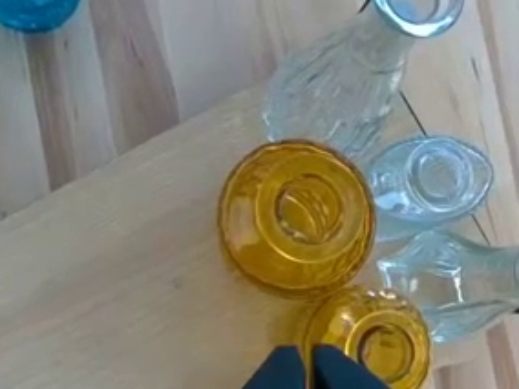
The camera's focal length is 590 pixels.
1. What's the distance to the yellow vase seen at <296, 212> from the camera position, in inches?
I'd estimate 9.9 in.
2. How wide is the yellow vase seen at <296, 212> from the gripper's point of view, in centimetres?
6.9 cm, roughly.
